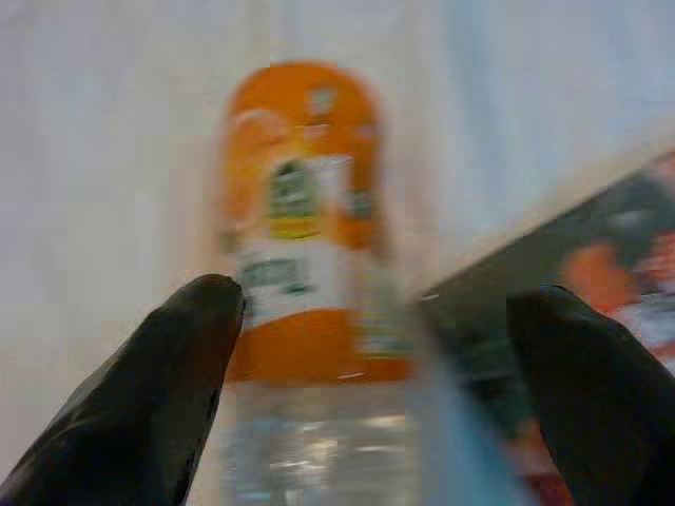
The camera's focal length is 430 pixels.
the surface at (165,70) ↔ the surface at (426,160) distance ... 121 millimeters.
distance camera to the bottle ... 114 millimeters.
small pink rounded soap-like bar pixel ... Not found.
